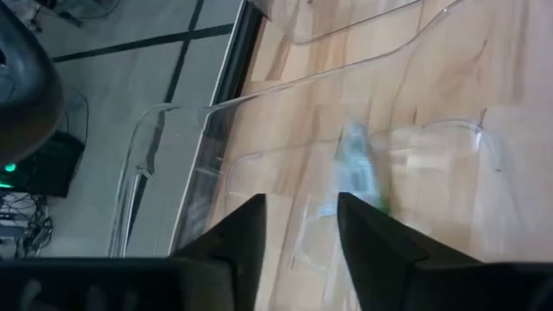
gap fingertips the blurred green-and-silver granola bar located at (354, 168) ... 13.5 centimeters
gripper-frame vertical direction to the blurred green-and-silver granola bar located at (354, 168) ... down
